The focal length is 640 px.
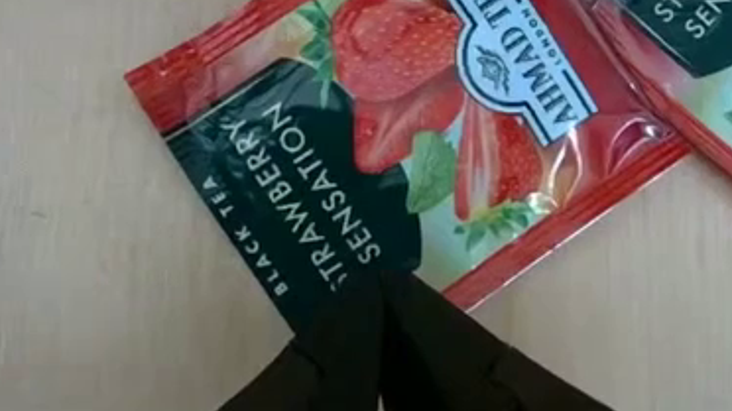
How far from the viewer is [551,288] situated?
0.113m

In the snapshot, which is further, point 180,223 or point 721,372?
point 721,372

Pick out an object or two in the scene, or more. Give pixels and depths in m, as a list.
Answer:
- red sachet (416, 105): 0.110 m

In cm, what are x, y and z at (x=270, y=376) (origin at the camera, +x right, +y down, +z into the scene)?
(-1.0, 1.8, 6.8)

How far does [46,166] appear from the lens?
3.72 inches

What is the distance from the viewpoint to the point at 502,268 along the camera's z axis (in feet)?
0.364

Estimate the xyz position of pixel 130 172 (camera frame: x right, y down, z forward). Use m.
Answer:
(-0.037, -0.005, 0.097)

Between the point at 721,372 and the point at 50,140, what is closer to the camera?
the point at 50,140

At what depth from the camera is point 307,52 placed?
0.349 ft

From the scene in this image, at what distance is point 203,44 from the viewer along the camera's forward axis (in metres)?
0.103

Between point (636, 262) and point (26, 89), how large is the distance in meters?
0.107

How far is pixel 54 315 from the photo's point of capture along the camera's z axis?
0.093 meters

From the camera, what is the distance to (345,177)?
105 mm

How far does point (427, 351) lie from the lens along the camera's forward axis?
0.079 metres

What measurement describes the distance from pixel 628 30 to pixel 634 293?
4.8cm

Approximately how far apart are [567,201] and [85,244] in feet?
0.265

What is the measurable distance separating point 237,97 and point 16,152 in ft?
0.115
